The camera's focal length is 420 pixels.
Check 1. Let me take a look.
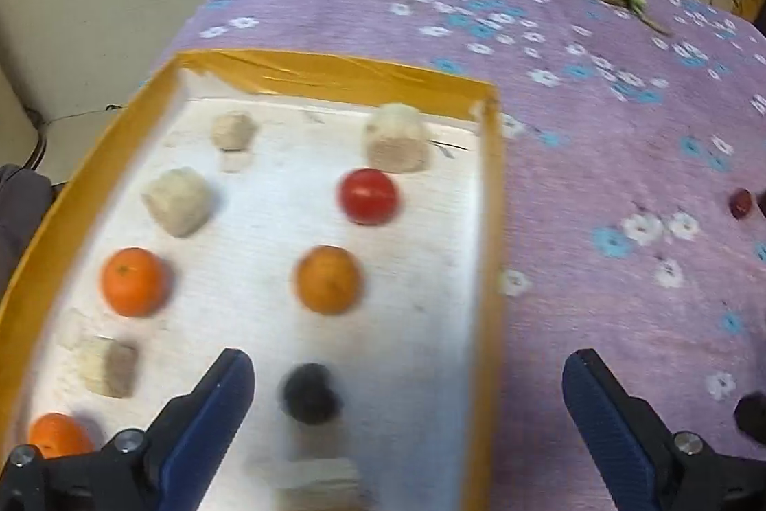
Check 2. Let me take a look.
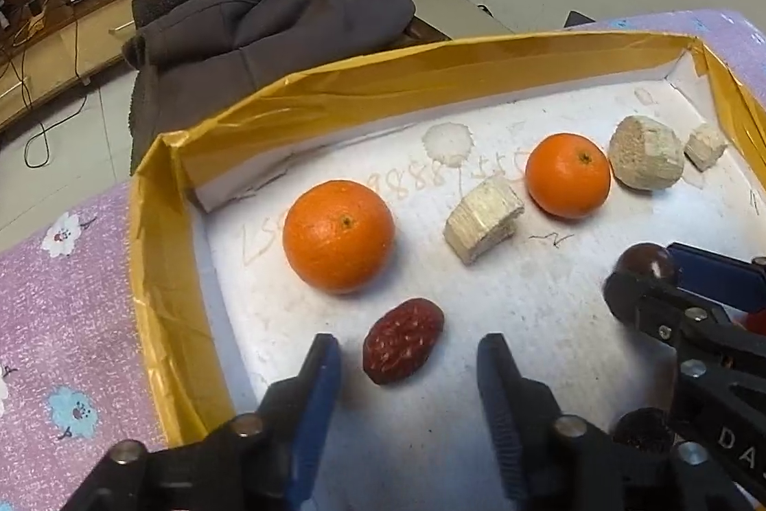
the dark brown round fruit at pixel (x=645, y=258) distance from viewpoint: 144 millimetres
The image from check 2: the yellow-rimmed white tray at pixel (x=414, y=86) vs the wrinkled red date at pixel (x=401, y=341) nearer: The wrinkled red date
